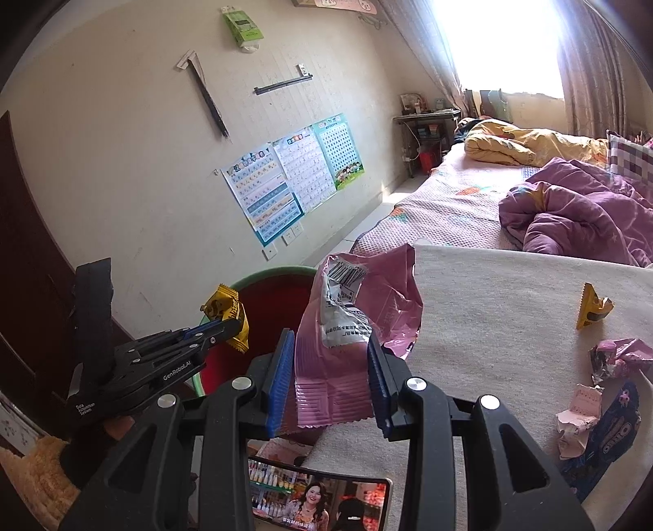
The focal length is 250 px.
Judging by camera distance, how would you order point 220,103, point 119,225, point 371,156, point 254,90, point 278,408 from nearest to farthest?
point 278,408
point 119,225
point 220,103
point 254,90
point 371,156

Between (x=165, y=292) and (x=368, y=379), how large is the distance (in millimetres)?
1418

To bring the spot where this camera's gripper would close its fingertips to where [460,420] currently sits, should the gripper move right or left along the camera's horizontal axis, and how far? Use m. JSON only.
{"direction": "right", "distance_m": 0.040}

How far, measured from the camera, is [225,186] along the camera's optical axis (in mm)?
1304

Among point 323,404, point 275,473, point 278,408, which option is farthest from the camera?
point 275,473

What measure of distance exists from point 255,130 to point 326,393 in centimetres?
161.2

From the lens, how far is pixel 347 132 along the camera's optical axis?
6.095ft

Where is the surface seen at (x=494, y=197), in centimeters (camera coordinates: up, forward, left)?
(38.2, 99.2, -82.3)

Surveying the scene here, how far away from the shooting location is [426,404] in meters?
0.063

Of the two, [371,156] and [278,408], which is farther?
[371,156]

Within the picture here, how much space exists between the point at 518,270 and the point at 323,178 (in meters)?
1.711

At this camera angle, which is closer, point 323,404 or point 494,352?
point 323,404

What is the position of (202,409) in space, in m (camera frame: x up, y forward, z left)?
(-0.044, 0.066, 0.041)

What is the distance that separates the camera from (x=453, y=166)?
1.387 metres

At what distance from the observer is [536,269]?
0.265 meters

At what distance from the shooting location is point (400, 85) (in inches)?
86.55

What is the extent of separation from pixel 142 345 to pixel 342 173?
1.985 m

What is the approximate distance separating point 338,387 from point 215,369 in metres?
0.295

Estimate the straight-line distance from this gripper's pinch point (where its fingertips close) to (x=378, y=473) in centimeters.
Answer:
15.9

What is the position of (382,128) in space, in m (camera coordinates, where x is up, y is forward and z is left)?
(1.456, 2.162, -0.555)

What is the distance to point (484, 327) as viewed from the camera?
0.245 m

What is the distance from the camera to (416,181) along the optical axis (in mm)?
2514

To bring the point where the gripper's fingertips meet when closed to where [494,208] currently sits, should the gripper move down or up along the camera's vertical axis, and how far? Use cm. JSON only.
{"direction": "up", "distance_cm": 34.0}

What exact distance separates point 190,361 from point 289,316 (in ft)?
0.850

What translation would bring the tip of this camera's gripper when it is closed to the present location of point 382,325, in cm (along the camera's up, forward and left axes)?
(0.8, 0.8, -3.0)

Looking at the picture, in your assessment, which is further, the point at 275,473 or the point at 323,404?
the point at 275,473

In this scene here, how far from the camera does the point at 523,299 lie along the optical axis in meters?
0.246
